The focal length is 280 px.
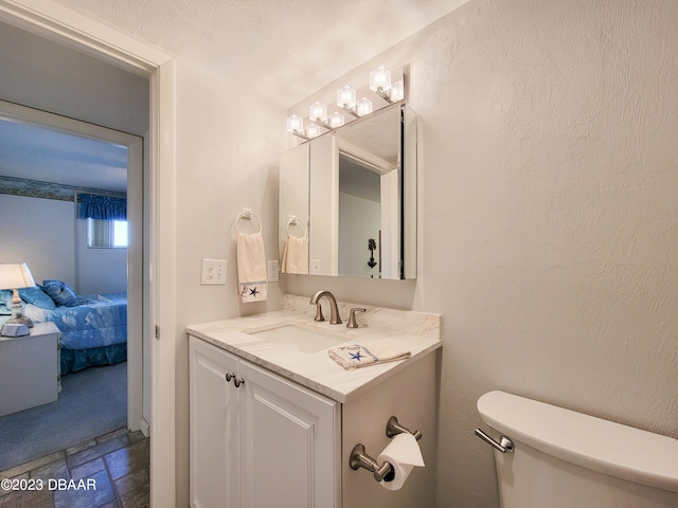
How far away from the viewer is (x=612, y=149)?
0.78 m

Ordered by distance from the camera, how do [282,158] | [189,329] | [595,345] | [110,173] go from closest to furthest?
1. [595,345]
2. [189,329]
3. [282,158]
4. [110,173]

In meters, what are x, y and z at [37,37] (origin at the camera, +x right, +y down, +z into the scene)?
(-1.28, -0.92, 1.20)

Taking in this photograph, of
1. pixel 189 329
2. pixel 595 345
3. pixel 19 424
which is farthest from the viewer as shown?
pixel 19 424

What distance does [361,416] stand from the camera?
2.41ft

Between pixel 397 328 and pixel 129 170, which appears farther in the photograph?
pixel 129 170

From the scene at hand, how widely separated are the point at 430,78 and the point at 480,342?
3.42 ft

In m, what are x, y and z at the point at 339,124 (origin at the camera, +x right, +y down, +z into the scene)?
(0.00, -0.66, 1.44)

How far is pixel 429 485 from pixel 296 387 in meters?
0.77

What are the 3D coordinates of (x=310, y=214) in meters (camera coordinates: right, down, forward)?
(-0.15, -0.21, 1.51)

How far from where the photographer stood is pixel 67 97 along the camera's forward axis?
5.30ft

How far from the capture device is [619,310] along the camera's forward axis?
2.52 ft

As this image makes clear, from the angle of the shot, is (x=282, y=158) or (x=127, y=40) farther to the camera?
(x=282, y=158)

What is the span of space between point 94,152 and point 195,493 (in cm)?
355

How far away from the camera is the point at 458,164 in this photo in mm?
1065

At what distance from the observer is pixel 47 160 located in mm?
3379

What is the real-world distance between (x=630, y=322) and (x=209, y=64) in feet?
6.11

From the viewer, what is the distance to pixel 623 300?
2.51 ft

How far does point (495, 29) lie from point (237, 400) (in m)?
1.58

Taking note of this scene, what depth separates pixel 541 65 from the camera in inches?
35.3

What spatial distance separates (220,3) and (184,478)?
6.40 ft

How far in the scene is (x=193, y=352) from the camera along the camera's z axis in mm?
1234

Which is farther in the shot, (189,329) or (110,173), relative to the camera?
(110,173)
